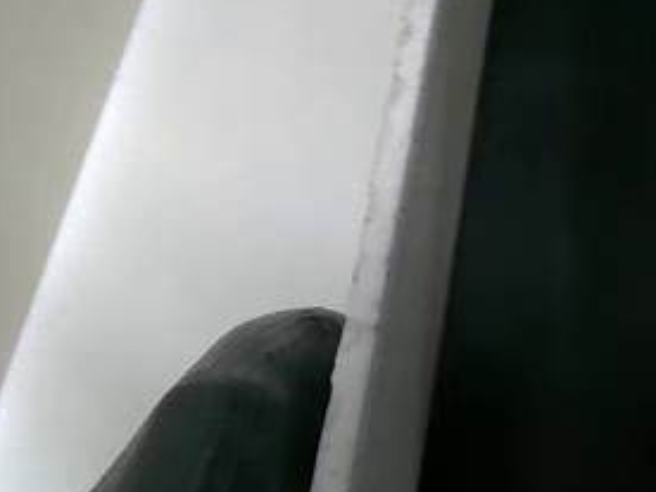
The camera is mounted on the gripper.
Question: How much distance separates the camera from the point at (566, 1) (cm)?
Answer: 14.6 cm.

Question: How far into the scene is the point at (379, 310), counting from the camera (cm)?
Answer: 7.5 cm.

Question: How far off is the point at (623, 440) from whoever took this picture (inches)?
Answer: 3.9 in.

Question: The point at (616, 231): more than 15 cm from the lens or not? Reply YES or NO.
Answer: NO.

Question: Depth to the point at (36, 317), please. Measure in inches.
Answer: 6.1 in.

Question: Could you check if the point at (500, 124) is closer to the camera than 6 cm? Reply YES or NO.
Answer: NO.

